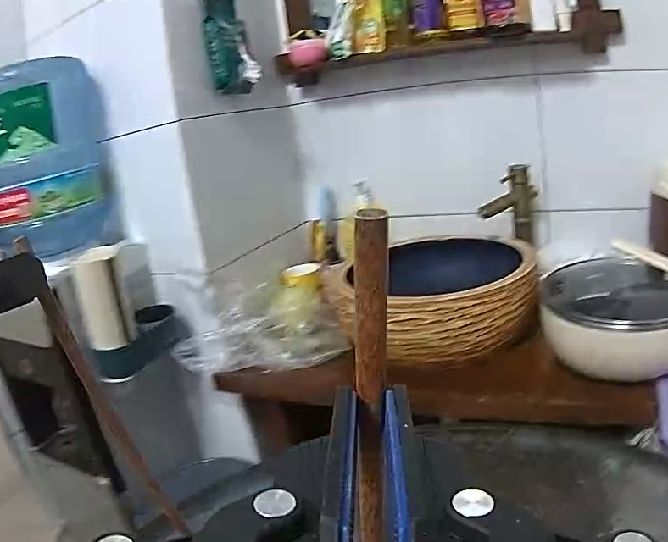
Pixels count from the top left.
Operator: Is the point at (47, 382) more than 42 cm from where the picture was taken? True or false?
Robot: true
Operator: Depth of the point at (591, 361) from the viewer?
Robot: The camera is 69.9 cm from the point at (591, 361).
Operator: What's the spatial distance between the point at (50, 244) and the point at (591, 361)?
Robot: It comes to 96.8 cm.
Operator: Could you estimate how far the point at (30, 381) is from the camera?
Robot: 97.9 cm from the camera.
